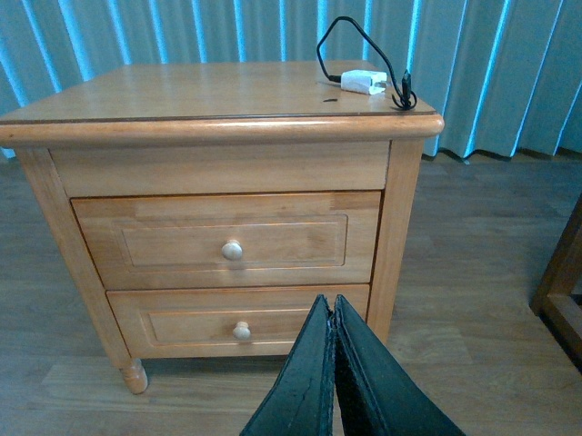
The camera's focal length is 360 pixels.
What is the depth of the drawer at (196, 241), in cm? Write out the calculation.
True size ≈ 36.8 cm
Edge pixels: (87, 244), (375, 237)
Size in the image = sqrt((375 - 87)^2 + (244 - 237)^2) = 288 px
Distance = focal length * true size / size in the image = 360 * 36.8 / 288 = 46.0 cm
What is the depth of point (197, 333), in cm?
55.5
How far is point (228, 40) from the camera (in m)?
1.354
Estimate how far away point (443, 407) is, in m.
0.618
